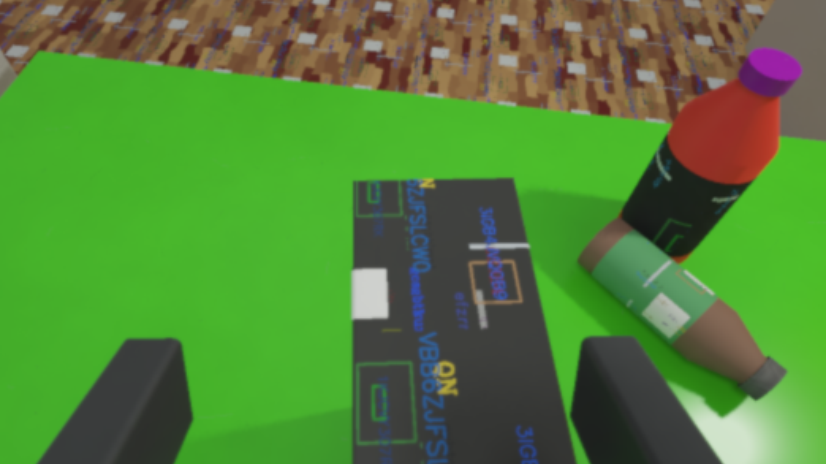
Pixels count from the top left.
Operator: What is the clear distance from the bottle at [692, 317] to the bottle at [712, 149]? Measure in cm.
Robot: 0.5cm
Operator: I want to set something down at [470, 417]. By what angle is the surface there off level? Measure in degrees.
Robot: 0 deg
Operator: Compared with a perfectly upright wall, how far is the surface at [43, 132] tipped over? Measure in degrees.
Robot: 90 deg
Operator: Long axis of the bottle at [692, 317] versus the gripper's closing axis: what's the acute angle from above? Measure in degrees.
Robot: 52 deg
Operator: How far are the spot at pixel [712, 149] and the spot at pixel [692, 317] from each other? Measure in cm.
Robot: 11.7cm
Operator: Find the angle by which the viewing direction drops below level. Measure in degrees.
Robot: 56 deg
